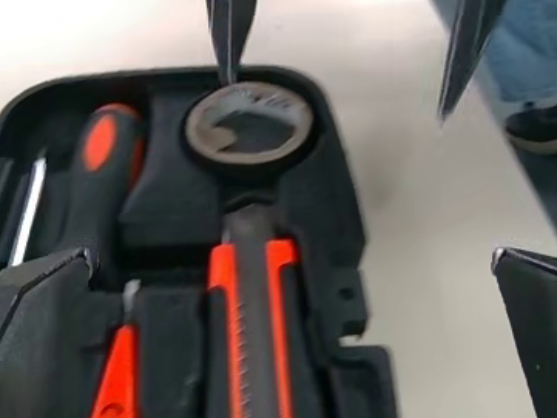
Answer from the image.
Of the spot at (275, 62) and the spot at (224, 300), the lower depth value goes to the spot at (224, 300).
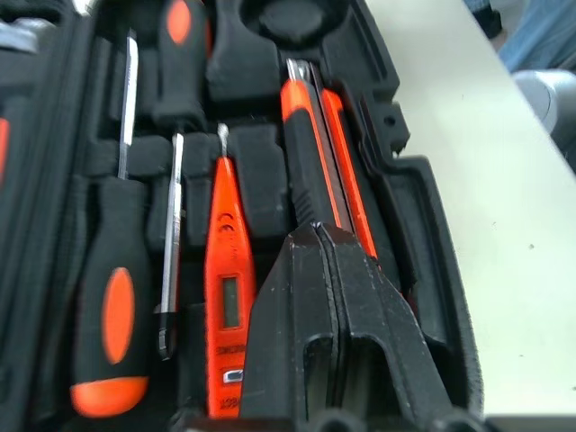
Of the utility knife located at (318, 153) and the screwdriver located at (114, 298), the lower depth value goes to the screwdriver.
